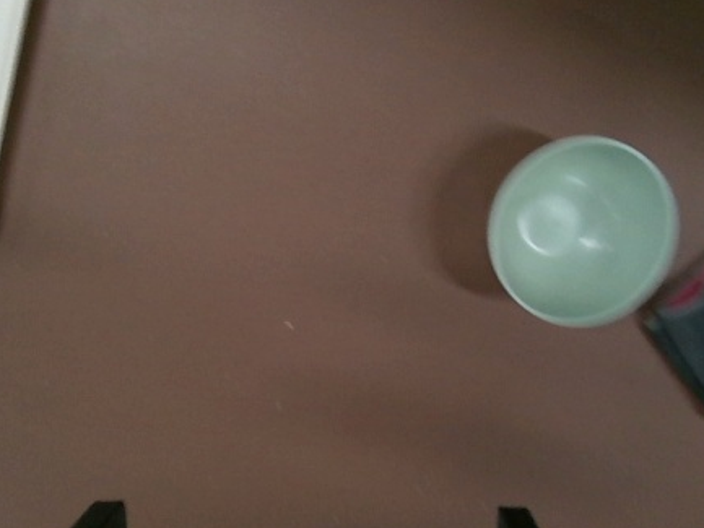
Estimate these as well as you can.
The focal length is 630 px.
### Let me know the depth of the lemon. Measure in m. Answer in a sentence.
I don't see the lemon anywhere in the frame.

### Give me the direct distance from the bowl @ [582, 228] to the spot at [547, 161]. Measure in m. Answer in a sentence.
My estimate is 0.068 m.

